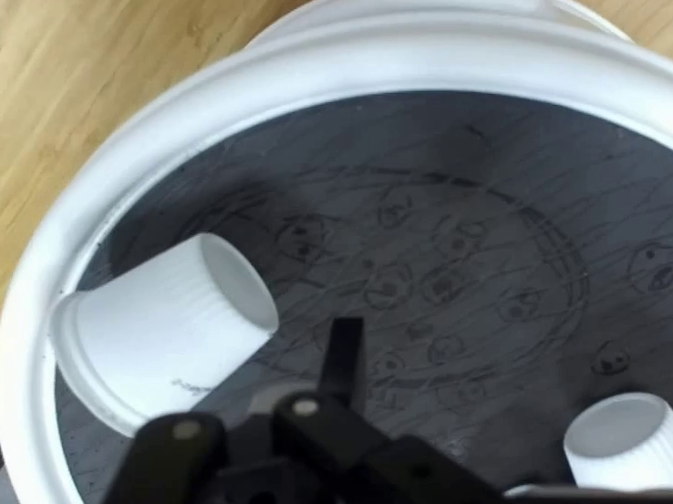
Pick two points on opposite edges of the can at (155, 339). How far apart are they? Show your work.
Physical size ≈ 5.9 cm
Endpoints: (67, 382), (266, 286)
Apparent size = √((266 − 67)² + (382 − 286)²) = 221 px
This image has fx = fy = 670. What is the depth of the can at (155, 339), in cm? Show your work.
Depth = focal length × physical size ÷ apparent size = 670 × 5.9 ÷ 221 = 17.9 cm
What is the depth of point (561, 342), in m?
0.217
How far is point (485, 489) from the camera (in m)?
0.088
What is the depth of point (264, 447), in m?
0.113
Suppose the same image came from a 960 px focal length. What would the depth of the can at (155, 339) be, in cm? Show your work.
Depth = focal length × physical size ÷ apparent size = 960 × 5.9 ÷ 221 = 25.6 cm
